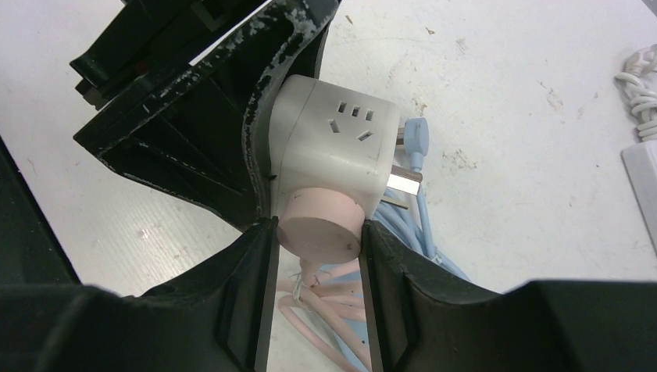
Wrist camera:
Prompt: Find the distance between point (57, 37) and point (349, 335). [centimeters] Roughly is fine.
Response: About 39 cm, straight-line.

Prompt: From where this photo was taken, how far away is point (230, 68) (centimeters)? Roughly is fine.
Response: Point (230, 68) sits about 10 cm away.

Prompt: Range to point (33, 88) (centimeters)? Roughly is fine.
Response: It's 31 cm away.

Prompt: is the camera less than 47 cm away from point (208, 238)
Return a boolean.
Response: True

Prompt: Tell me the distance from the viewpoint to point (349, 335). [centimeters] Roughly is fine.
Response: I'd say 27 cm.

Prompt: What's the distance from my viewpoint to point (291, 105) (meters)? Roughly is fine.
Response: Its depth is about 0.15 m.

